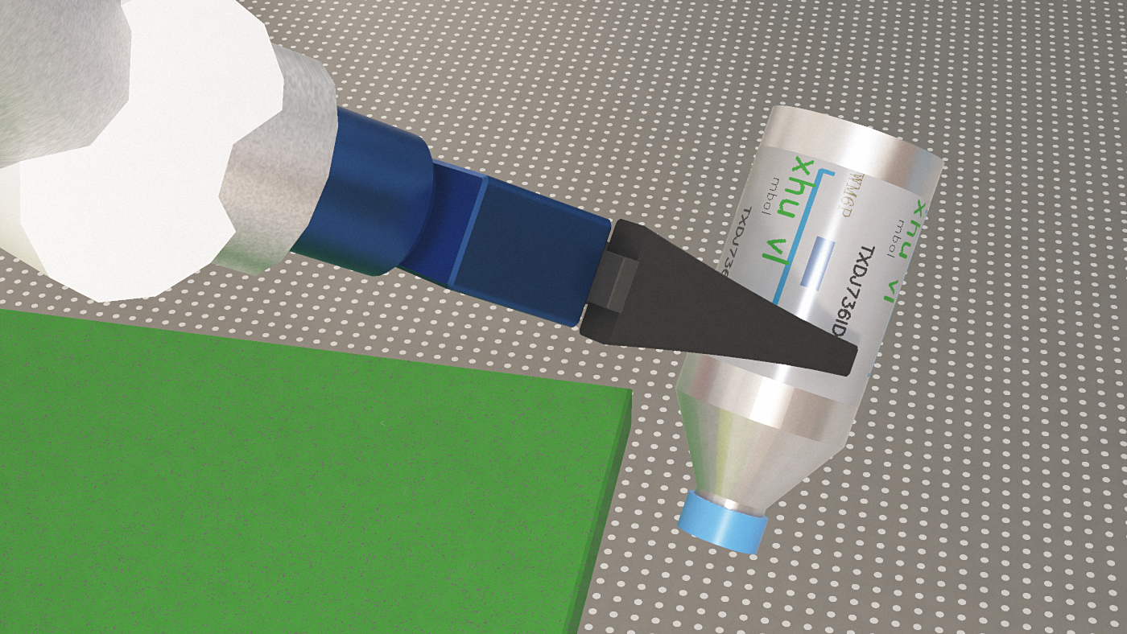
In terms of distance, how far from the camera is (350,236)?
50.5 cm

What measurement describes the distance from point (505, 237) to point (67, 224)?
129 mm

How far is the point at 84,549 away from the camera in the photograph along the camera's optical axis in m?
0.848

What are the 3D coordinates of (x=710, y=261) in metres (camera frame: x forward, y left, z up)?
(2.377, -0.197, 0.075)

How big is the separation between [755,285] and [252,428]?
394 millimetres

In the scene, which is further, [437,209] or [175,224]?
[437,209]

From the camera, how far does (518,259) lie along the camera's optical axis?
50.9cm

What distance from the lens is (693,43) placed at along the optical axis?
2850 millimetres

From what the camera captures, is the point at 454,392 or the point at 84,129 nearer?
the point at 84,129

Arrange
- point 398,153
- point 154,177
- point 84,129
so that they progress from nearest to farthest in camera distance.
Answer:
point 84,129, point 154,177, point 398,153

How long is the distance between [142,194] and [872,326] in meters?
0.269

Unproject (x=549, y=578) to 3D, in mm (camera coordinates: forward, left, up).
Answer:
(832, 7, -123)

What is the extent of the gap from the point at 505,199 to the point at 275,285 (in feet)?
6.135

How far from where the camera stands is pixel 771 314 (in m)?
0.568

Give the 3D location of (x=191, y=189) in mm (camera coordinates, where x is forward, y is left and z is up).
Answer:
(459, 97, 33)

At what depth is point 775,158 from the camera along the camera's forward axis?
0.609 m

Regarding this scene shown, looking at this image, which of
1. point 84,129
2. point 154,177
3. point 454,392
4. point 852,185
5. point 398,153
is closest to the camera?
point 84,129

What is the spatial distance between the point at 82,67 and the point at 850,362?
0.296 m

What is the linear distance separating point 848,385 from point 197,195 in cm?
24.8

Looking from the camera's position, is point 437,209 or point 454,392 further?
point 454,392

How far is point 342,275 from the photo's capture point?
2353 millimetres

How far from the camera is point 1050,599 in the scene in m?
1.887

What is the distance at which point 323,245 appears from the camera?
50.5 centimetres
